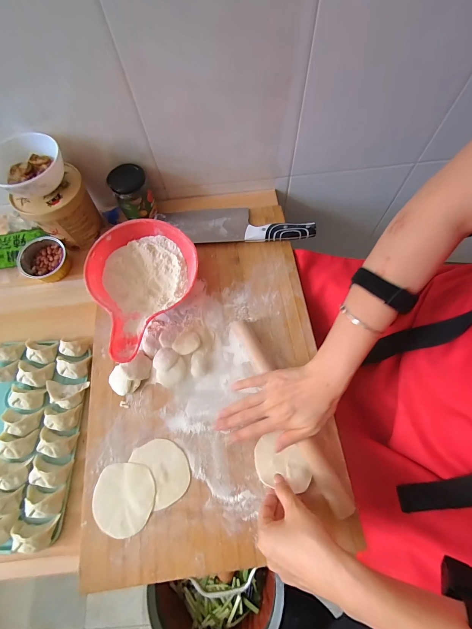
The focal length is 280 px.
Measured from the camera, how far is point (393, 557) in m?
0.36

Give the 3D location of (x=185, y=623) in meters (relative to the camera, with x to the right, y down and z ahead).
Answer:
(-0.100, 0.616, 0.559)

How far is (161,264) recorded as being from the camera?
47.9cm

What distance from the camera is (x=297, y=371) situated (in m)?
0.37

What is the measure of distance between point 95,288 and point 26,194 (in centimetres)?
17.0

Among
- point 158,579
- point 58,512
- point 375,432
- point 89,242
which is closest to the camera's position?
point 158,579

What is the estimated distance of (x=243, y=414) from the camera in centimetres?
37.0

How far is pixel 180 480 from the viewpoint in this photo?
1.201 feet

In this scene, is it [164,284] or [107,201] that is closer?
[164,284]

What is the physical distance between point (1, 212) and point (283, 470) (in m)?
0.69

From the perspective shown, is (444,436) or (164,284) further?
(164,284)

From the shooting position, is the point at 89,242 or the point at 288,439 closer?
the point at 288,439

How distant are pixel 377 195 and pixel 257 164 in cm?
29.2

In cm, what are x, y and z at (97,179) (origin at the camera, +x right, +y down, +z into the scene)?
(-26.5, -25.8, 53.5)

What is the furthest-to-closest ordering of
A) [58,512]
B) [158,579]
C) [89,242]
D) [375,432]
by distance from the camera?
[89,242], [375,432], [58,512], [158,579]

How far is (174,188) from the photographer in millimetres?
562

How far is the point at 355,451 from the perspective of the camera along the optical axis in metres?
0.45

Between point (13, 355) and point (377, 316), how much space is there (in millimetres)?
533

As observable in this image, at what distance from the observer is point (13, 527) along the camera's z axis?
0.35 meters

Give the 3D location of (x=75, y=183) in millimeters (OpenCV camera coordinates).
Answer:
(-262, -214, 457)

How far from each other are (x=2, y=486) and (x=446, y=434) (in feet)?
1.87

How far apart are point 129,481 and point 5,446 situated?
182 millimetres

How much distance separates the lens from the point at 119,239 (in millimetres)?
460
